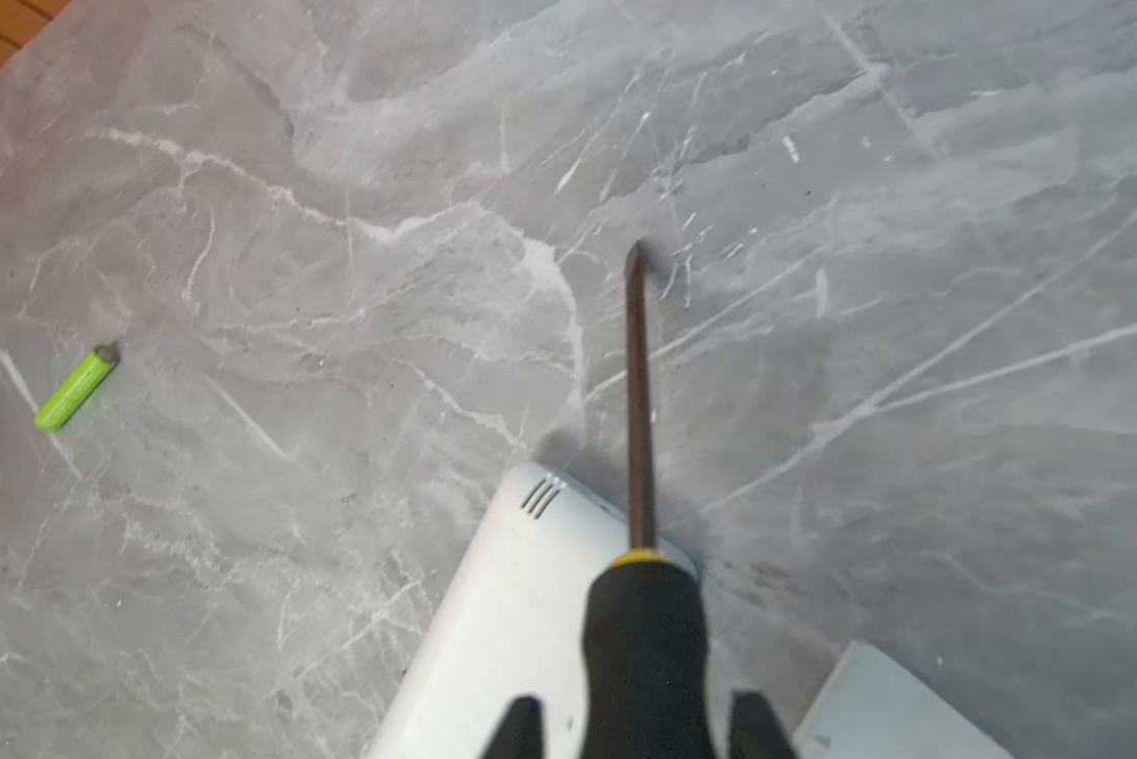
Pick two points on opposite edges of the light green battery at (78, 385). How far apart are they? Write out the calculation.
Physical size ≈ 4.9 cm
Edges: (41, 430), (116, 342)
Apparent size = √((116 − 41)² + (430 − 342)²) = 116 px
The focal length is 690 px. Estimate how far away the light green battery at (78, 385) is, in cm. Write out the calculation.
Depth = focal length × physical size ÷ apparent size = 690 × 4.9 ÷ 116 = 29.1 cm
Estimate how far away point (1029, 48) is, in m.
0.15
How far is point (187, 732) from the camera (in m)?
0.22
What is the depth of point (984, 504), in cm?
13.4
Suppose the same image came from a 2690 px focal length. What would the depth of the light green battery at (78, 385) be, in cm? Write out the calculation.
Depth = focal length × physical size ÷ apparent size = 2690 × 4.9 ÷ 116 = 113.6 cm
